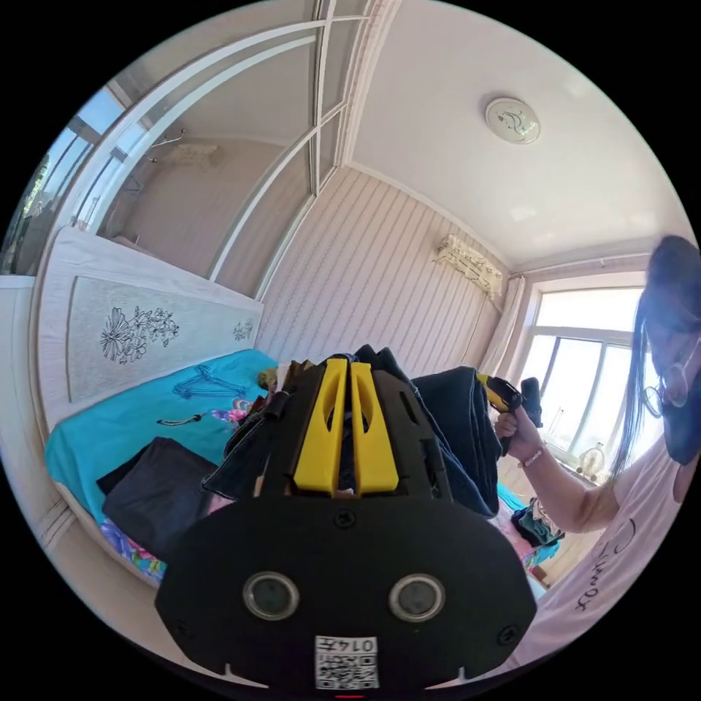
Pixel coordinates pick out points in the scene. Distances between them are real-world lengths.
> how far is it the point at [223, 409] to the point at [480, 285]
2.743 m
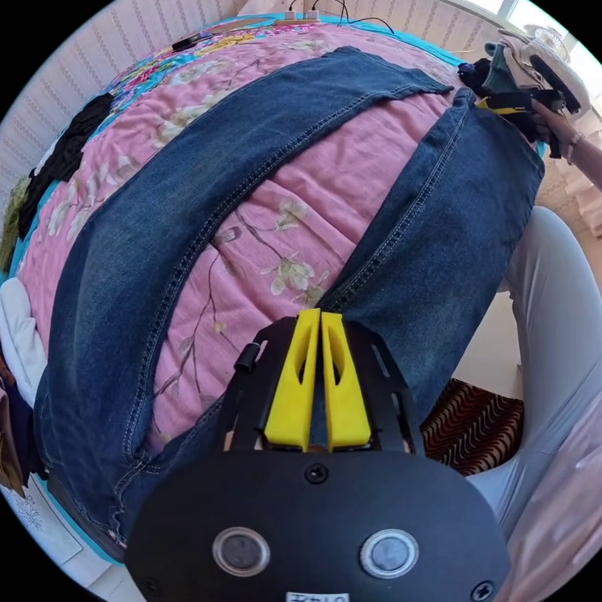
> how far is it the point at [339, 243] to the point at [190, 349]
0.164 m
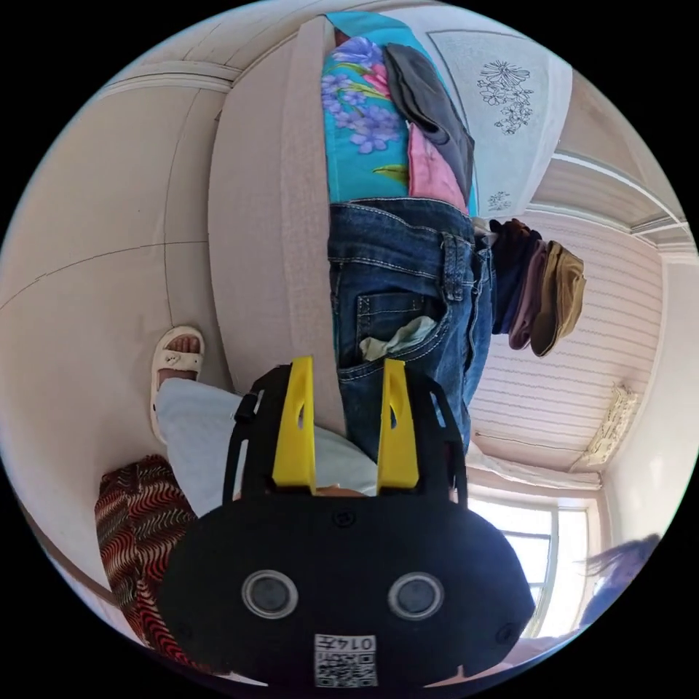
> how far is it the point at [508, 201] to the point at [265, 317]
1.700 m
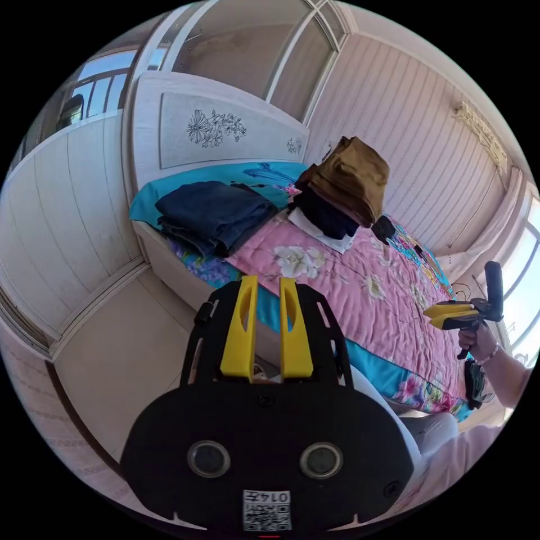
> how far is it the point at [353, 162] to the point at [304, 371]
0.569 m
